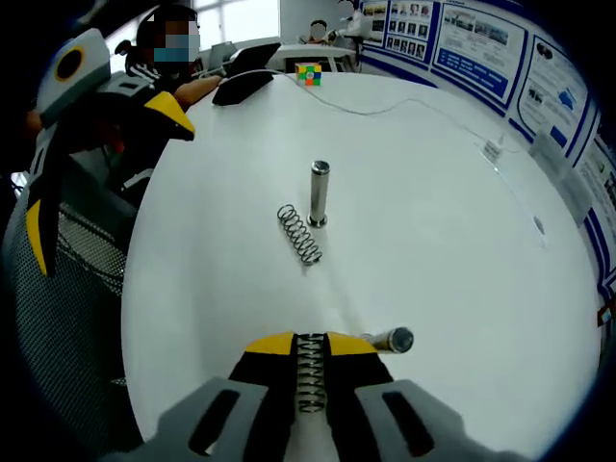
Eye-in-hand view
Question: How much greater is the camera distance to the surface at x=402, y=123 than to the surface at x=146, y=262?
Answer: 14.5 cm

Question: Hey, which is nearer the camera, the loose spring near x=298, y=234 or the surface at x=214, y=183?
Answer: the loose spring near x=298, y=234

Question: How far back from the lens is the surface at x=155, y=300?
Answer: 12.4 cm

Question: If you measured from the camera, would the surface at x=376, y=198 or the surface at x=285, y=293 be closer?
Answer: the surface at x=285, y=293

